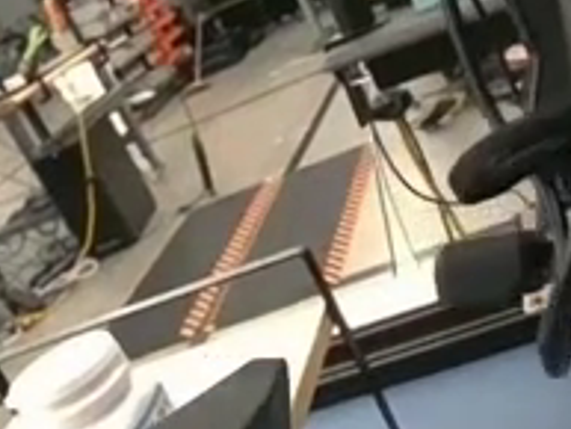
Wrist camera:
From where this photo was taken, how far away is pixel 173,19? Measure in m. 4.94 metres.
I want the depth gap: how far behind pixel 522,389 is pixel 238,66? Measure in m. 4.44 metres.
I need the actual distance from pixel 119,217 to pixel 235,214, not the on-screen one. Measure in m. 0.63 metres.
